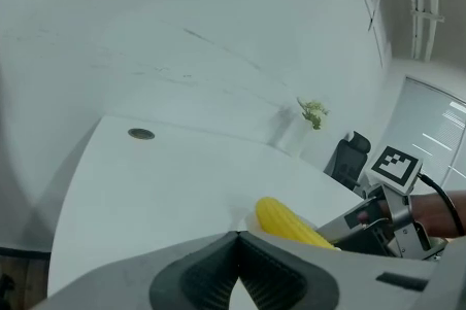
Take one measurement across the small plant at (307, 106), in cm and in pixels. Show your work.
Physical size ≈ 17.0 cm
Endpoints: (298, 97), (322, 121)
Apparent size = √((322 − 298)² + (121 − 97)²) = 34 px
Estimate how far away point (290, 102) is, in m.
0.803
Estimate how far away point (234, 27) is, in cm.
46.5
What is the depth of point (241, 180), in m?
0.353
